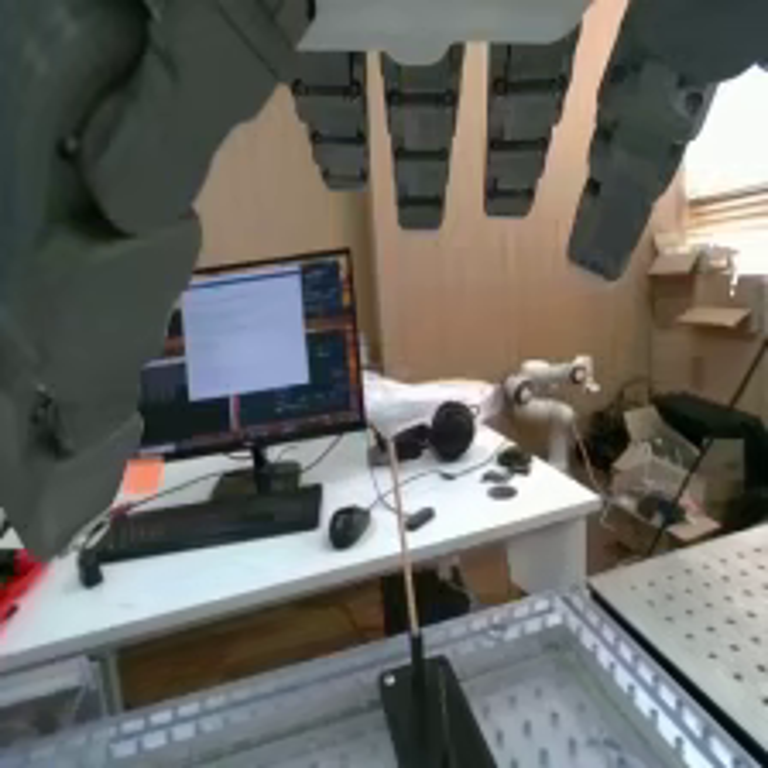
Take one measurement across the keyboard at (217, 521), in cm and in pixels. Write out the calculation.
True size: about 43.3 cm
Endpoints: (96, 541), (319, 506)
Apparent size = sqrt((319 - 96)^2 + (541 - 506)^2) = 226 px
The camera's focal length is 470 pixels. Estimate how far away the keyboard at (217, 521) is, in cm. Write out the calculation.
Distance = focal length * true size / apparent size = 470 * 43.3 / 226 = 90.0 cm
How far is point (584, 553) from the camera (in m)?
0.892
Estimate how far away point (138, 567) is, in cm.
82.9
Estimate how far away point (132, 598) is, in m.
0.744
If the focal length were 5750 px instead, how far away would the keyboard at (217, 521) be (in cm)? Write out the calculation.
Distance = focal length * true size / apparent size = 5750 * 43.3 / 226 = 1101.7 cm
